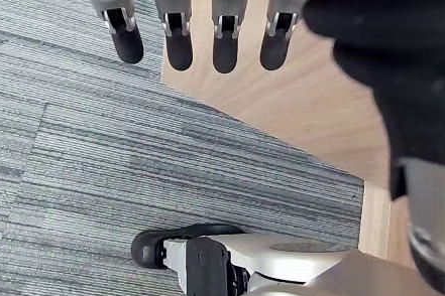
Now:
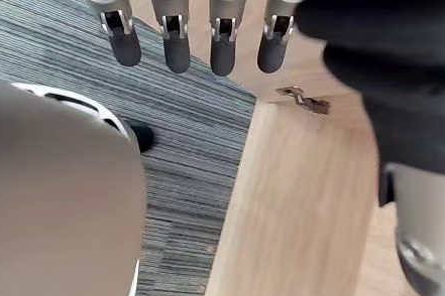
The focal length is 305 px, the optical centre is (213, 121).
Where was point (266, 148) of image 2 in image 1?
[391, 246]
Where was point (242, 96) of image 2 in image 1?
[345, 179]
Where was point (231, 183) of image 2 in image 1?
hidden
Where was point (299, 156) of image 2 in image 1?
hidden
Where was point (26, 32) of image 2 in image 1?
[113, 141]
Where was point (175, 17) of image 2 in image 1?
on the gripper
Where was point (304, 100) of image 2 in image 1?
hidden
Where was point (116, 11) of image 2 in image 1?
on the gripper
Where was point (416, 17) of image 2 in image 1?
on the gripper
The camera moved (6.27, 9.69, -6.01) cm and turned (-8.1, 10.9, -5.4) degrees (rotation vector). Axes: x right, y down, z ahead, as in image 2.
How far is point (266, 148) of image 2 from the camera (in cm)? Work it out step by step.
Same point in image 1: (391, 246)
Lens distortion: small
Corrected for the turn = (391, 246) rotated by (8.1, -10.9, 5.4) degrees = (305, 202)
Parallax in y = 202 - 148 = 54 px
Pixels from centre = 202 - 121 = 81 px
Depth = (focal length · move down - pixels from centre · move ahead) / parallax = (305 · 9.69 - 81 · (-6.01)) / 54 = (2955.45 - (-486.81)) / 54 = 3442.26 / 54 = 63.7 cm
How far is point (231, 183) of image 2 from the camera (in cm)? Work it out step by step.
Same point in image 1: hidden, so can't triangulate
Depth by eye ≈ 67.9 cm
